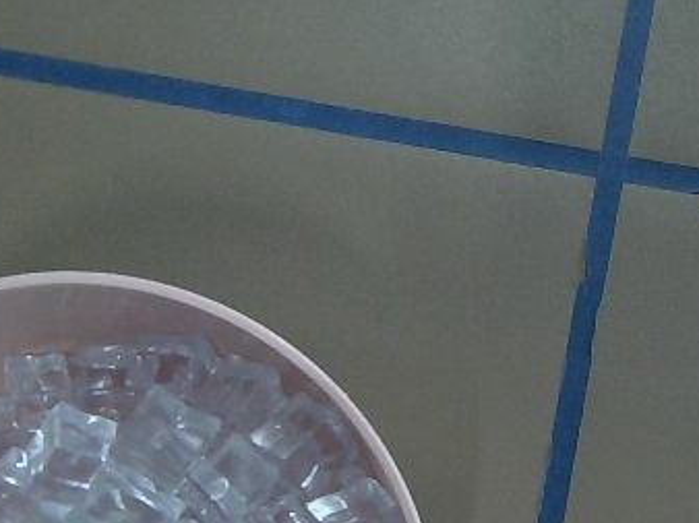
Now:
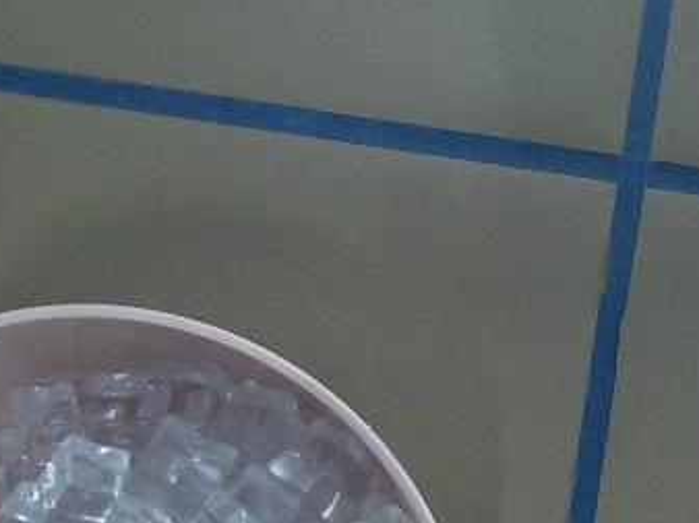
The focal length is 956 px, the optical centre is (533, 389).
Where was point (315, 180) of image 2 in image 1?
[304, 168]
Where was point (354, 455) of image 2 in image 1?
[334, 428]
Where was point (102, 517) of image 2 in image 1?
[87, 483]
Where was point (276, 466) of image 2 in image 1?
[257, 436]
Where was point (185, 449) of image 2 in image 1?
[170, 418]
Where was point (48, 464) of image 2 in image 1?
[37, 431]
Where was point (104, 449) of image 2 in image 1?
[92, 418]
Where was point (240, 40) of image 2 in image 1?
[236, 31]
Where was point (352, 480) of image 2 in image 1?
[331, 452]
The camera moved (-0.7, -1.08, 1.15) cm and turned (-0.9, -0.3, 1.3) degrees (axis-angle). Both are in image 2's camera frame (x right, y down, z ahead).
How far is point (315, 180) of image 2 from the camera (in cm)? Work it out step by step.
Same point in image 1: (304, 168)
Lens distortion: small
Corrected for the turn = (304, 168) rotated by (0.9, 0.3, -1.3) degrees = (303, 158)
Disparity in y = 158 − 180 = -22 px
Pixels from centre = 158 − 389 = -231 px
Depth = (focal length × move down − pixels from centre × move ahead) / disparity = (956 × (-1.08) − (-231) × 1.15) / (-22) = (-1032.48 − (-265.65)) / (-22) = -766.83 / (-22) = 34.9 cm
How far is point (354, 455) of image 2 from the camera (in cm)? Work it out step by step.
Same point in image 1: (334, 428)
Lens distortion: small
Corrected for the turn = (334, 428) rotated by (0.9, 0.3, -1.3) degrees = (340, 417)
Disparity in y = 417 − 455 = -38 px
Pixels from centre = 417 − 389 = 28 px
Depth = (focal length × move down − pixels from centre × move ahead) / disparity = (956 × (-1.08) − 28 × 1.15) / (-38) = (-1032.48 − 32.2) / (-38) = -1064.68 / (-38) = 28.0 cm
